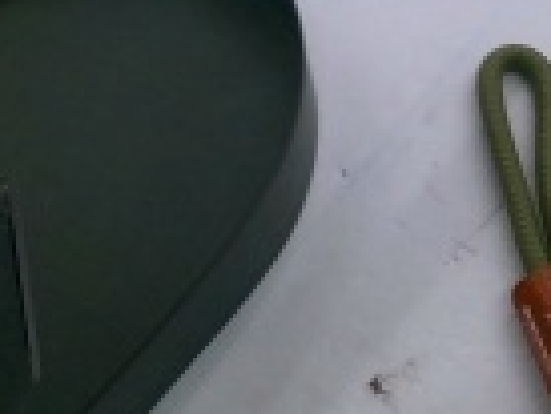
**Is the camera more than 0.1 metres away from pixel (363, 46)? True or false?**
true

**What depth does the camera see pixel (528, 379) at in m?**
I'd say 0.204 metres.

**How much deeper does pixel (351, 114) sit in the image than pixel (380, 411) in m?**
Just about 0.034 metres.

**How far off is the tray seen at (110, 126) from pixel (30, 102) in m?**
Looks like 0.027 metres.

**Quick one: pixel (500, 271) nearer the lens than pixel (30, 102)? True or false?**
true

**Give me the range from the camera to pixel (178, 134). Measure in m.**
It's roughly 0.247 metres from the lens.

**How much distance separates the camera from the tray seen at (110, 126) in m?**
The depth is 0.252 metres.

